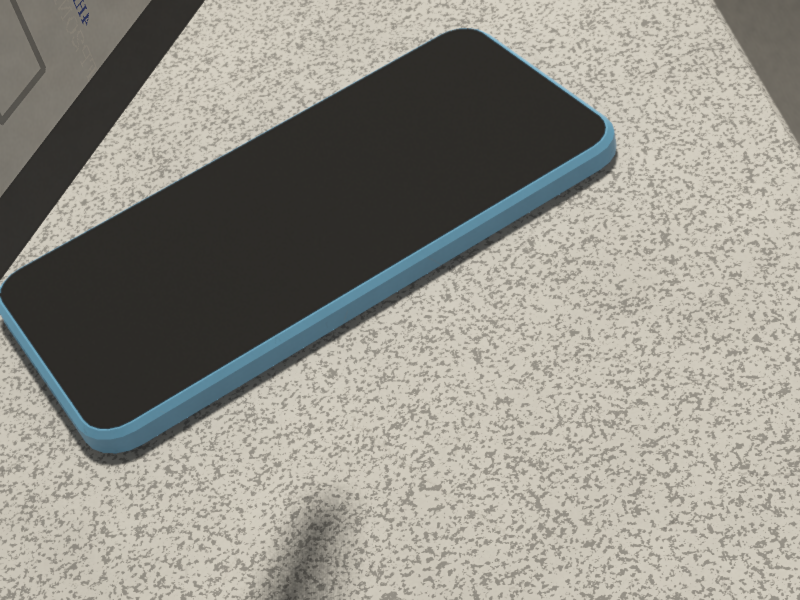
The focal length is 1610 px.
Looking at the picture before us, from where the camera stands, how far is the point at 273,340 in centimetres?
38.6

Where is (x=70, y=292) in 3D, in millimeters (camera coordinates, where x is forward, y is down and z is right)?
(414, -2, -85)

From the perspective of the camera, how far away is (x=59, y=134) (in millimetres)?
262

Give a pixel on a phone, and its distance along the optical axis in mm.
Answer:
(296, 234), 412 mm

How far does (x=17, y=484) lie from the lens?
38.1 cm

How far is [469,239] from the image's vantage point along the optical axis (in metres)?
0.402

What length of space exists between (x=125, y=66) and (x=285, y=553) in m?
0.121

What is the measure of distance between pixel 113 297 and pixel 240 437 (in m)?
0.058

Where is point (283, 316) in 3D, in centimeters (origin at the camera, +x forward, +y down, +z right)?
(39.1, 0.4, -2.8)

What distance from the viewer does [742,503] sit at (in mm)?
333

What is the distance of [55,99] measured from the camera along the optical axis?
260 millimetres

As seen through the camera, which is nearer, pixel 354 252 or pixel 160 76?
pixel 354 252

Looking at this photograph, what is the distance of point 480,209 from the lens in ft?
1.323

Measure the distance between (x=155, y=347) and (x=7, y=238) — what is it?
0.463 ft

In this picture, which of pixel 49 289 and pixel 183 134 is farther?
pixel 183 134

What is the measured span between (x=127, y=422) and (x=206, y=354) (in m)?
0.025

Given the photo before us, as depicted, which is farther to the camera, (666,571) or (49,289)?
(49,289)

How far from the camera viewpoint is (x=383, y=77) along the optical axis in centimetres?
45.2
